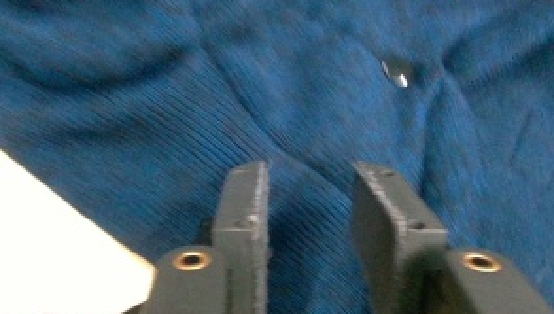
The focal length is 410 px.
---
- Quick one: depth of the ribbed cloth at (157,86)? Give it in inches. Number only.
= 4.6
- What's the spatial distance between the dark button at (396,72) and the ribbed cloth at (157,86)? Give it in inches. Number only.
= 3.4
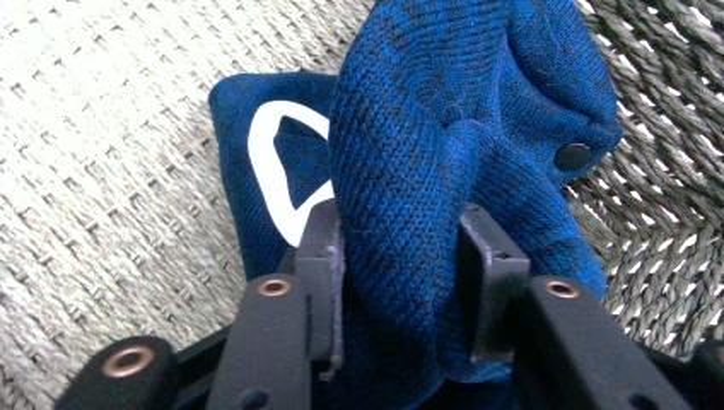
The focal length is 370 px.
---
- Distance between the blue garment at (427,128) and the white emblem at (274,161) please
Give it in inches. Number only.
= 2.7
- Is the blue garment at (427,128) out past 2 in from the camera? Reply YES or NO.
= YES
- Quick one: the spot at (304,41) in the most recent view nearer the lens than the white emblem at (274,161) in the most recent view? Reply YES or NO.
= NO
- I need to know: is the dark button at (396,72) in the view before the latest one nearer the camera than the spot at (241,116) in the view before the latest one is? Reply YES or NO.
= NO
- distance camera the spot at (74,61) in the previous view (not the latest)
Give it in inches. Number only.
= 4.6
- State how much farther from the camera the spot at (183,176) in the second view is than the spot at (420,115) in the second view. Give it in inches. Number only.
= 3.6
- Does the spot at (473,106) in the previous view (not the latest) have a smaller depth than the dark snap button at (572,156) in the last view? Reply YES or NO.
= NO
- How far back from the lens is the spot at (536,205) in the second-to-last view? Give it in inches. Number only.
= 6.1
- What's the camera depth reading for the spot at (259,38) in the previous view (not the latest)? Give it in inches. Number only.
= 5.9
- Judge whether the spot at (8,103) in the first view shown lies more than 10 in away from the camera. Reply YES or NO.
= NO
